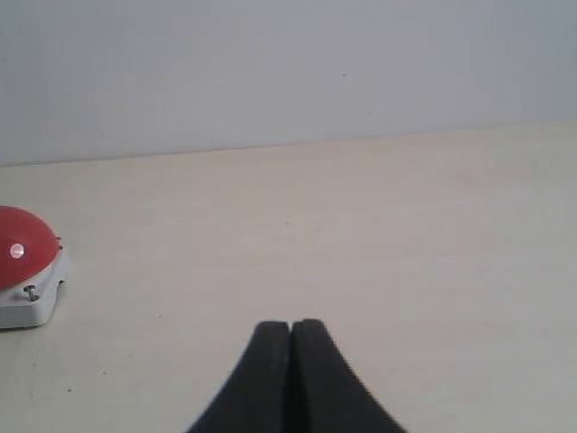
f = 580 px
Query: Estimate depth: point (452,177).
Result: Close to 59.8 cm.
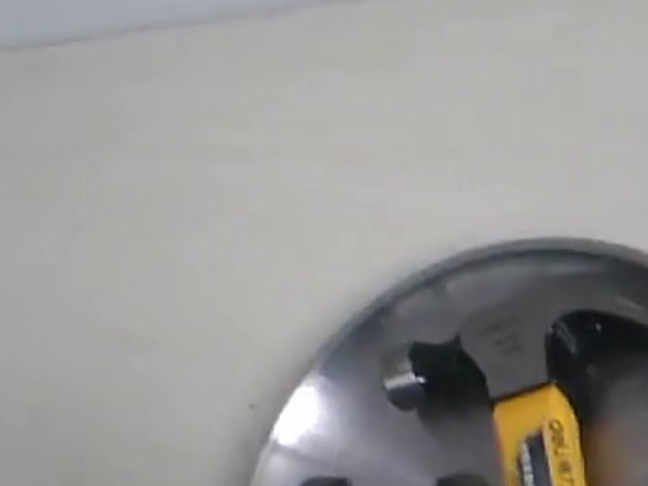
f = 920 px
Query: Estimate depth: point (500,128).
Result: Close to 39.5 cm.
